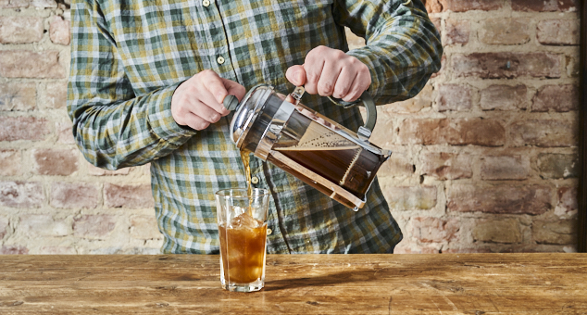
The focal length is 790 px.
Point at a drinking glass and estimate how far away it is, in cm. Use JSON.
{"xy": [243, 237], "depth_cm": 106.2}
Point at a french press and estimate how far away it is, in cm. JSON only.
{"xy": [308, 142], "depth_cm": 107.0}
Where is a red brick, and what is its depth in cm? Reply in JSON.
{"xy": [502, 63], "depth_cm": 172.8}
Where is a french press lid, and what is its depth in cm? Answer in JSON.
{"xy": [246, 110], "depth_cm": 105.6}
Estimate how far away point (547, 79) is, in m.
1.729
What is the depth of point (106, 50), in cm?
139.5
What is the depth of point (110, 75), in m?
1.403
